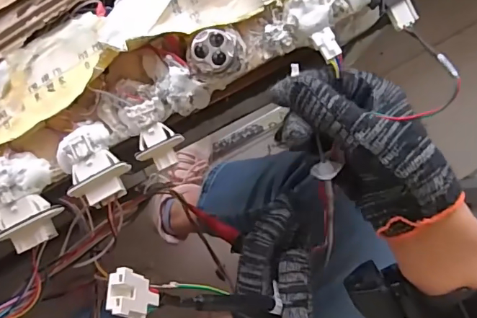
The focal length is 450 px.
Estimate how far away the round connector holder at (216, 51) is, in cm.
28.7
